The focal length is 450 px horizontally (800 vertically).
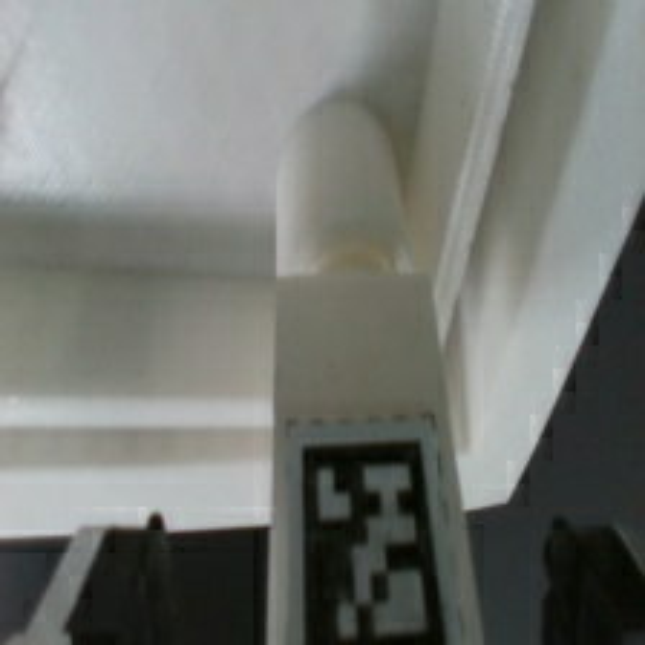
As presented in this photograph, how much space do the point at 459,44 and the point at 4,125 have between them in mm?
105

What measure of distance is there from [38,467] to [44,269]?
0.031 metres

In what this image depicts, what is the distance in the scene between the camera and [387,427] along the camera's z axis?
77 millimetres

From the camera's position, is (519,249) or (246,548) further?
(246,548)

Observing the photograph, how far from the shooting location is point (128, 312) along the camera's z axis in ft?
0.415

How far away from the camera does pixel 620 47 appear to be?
8.3cm

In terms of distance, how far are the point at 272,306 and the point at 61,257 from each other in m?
0.058

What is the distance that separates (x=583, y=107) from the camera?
88 mm

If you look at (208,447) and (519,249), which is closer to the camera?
(519,249)

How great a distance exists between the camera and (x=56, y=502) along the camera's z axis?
0.128 m

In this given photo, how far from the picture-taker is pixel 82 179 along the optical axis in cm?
11.6

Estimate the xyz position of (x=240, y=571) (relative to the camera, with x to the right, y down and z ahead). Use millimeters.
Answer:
(-39, 64, 204)

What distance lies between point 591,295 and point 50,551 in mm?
201

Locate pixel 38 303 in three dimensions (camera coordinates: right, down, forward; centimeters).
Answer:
(-7.8, -0.2, 12.3)

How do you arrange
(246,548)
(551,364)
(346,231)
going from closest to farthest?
(346,231) < (551,364) < (246,548)

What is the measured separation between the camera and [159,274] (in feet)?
0.430

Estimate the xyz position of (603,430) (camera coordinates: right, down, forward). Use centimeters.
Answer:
(11.5, 2.6, 19.0)

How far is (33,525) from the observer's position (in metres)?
0.131

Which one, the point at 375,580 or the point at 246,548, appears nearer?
the point at 375,580

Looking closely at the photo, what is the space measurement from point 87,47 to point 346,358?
71 millimetres

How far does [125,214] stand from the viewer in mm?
121

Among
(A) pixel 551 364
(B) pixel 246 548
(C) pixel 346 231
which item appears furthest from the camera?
(B) pixel 246 548

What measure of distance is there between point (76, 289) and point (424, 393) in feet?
0.324
